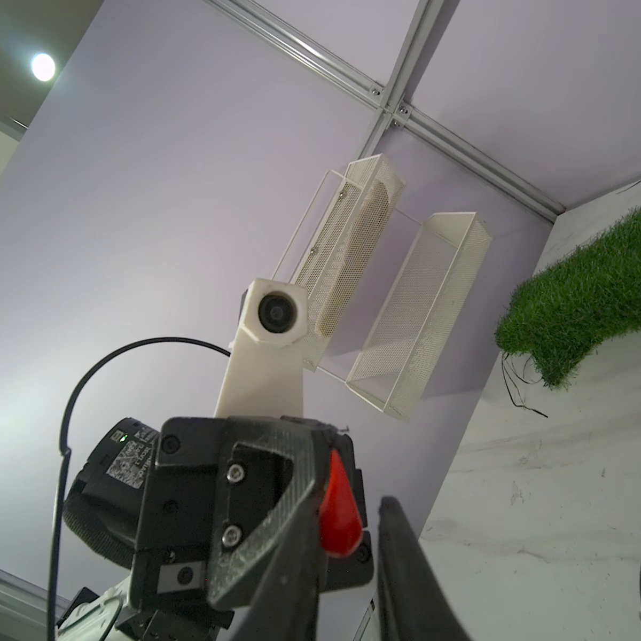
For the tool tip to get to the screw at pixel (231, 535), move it 4 centimetres to the left, 4 centimetres down and 2 centimetres forward.
